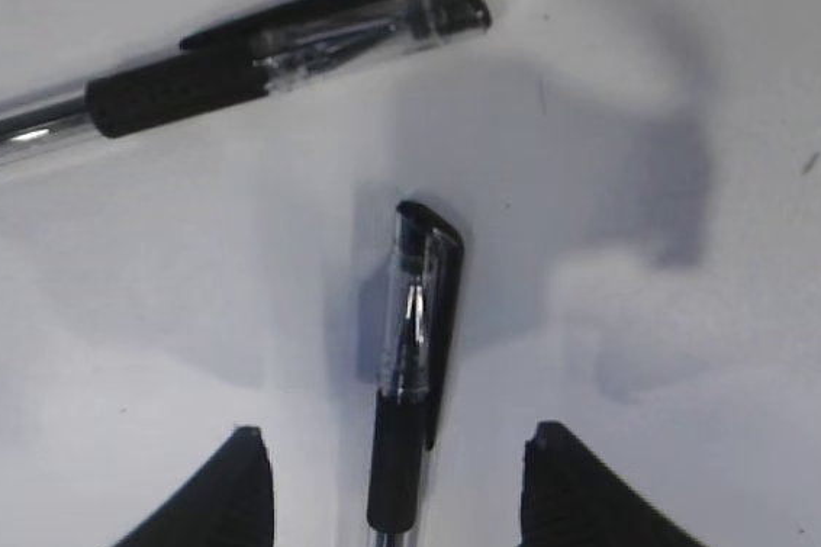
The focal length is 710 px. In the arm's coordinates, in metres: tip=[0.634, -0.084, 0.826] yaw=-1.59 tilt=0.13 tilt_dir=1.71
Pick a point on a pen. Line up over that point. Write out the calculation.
Pen: pixel (411, 369)
Where the gripper would land: (402, 385)
Offset right in the picture ≈ 0.001 m
Offset up in the picture ≈ 0.003 m
Picture right, in the arm's axes = (cos(yaw), sin(yaw)) = (cos(-1.59), sin(-1.59)) = (-0.019, -1.000)
Picture up, in the arm's axes = (-sin(yaw), cos(yaw)) = (1.000, -0.019)
Move = offset right * picture right + offset up * picture up = 0.001 * (-0.019, -1.000) + 0.003 * (1.000, -0.019) = (0.003, -0.001) m
New position = tip + move = (0.634, -0.084) + (0.003, -0.001) = (0.637, -0.085) m
Length of the move = sqrt(0.003^2 + (-0.001)^2) = 0.003 m
Lined up already (within 0.02 m)? 0.003 < 0.02, so yes
